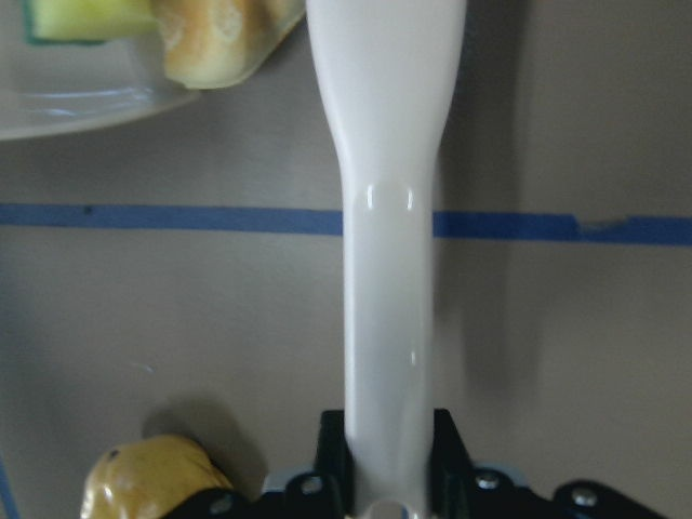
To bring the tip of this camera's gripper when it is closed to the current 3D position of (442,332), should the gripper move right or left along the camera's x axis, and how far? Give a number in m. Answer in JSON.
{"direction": "right", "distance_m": 0.025}

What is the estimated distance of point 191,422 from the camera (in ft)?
0.809

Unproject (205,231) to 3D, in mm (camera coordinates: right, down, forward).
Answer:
(-61, -10, 206)

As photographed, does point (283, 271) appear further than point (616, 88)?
Yes

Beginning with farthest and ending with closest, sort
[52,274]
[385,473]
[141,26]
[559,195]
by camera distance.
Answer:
[52,274]
[559,195]
[141,26]
[385,473]

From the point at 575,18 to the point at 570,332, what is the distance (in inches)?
4.29

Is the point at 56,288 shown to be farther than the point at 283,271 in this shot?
Yes

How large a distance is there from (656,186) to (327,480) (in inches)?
5.50

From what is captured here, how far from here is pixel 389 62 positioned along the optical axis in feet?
0.378

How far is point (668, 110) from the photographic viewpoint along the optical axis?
157 millimetres

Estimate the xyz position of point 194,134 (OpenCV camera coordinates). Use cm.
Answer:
(-6.1, -4.7, 19.4)

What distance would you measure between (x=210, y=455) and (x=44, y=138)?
0.543 ft

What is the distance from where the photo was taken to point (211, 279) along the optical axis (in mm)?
214

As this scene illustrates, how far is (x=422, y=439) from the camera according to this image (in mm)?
126

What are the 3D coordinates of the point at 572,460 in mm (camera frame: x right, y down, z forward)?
(91, 85, 207)

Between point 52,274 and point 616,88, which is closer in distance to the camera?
point 616,88

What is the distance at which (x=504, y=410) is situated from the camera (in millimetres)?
206

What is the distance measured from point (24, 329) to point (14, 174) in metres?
0.081

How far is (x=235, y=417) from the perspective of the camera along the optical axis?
0.785 ft

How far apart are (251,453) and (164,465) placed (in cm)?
4.3

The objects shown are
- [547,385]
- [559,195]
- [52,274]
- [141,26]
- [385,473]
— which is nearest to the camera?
[385,473]

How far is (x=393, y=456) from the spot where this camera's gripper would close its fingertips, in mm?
37

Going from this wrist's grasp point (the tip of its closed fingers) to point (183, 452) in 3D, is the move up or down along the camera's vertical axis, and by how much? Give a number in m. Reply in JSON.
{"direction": "down", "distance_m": 0.028}

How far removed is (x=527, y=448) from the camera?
210 millimetres

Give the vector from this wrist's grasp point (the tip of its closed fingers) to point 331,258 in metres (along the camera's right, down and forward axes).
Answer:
(-0.019, -0.059, 0.038)

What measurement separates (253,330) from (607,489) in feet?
0.494

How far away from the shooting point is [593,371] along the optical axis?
0.630 feet
